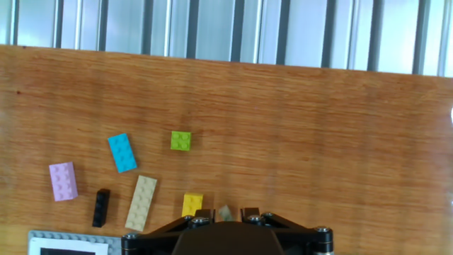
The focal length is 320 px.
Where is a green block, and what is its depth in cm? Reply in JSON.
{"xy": [180, 137], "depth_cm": 27.5}
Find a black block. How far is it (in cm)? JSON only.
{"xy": [102, 195], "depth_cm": 27.8}
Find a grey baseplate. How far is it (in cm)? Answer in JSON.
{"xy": [114, 241], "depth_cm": 28.8}
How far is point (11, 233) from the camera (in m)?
0.29
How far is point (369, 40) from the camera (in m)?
0.28
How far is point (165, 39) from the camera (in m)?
0.28
